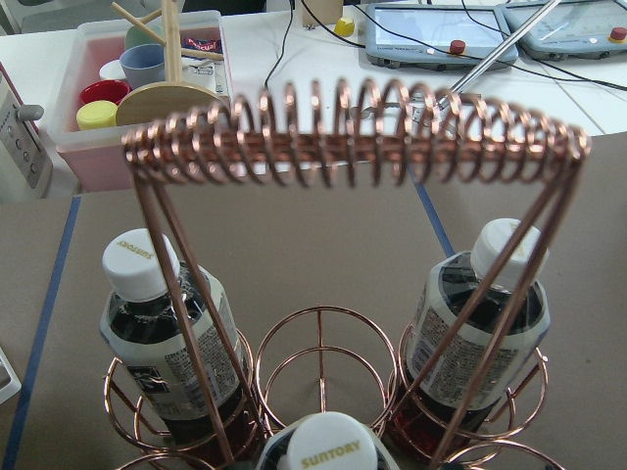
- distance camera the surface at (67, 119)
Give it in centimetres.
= 62.5
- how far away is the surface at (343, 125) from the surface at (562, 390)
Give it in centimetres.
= 37.9
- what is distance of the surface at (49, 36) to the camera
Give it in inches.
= 40.2
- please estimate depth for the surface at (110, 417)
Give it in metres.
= 0.257
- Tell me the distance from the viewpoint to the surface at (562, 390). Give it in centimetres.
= 37.9
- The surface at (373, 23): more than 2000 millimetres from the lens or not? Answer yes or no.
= no
